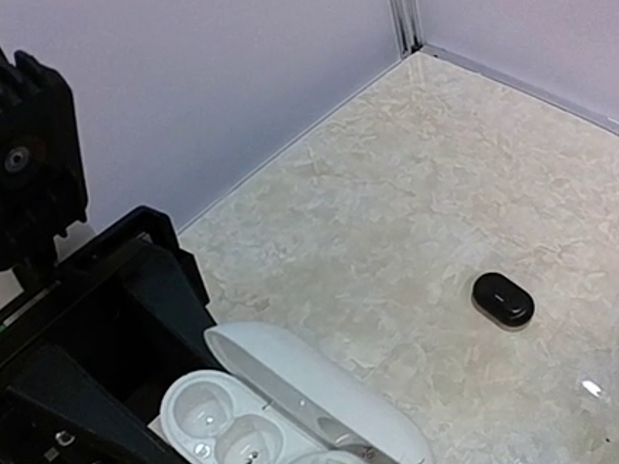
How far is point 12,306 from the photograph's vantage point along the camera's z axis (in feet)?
0.460

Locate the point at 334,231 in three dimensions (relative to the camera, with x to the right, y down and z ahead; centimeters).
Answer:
(2.9, -0.1, 58.1)

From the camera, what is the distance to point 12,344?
0.126m

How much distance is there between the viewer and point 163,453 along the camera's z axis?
0.371 ft

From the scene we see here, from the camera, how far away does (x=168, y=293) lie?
0.478 ft

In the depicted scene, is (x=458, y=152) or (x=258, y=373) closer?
(x=258, y=373)

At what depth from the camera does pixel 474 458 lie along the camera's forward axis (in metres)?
0.381

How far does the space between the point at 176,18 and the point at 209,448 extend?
0.554 meters

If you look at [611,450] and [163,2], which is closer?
[611,450]

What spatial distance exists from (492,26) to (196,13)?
41.8 centimetres

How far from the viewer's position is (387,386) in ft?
1.466

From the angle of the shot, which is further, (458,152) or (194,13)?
(458,152)

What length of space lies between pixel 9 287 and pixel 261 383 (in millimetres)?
92

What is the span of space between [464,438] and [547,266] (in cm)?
20.0

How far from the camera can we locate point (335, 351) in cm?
48.5

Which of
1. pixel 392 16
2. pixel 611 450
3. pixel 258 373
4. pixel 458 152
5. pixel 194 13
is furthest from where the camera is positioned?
pixel 392 16

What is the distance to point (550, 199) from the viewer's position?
0.523 m

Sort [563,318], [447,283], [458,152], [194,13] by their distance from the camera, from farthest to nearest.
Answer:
[458,152] > [194,13] > [447,283] > [563,318]

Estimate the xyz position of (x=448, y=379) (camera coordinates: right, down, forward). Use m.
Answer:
(0.129, 0.136, 0.434)

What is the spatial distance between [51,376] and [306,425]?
72 mm

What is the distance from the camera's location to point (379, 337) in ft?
1.580

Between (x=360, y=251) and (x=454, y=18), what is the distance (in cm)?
41.8

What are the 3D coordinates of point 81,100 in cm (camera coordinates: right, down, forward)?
(-26.5, -15.4, 52.3)
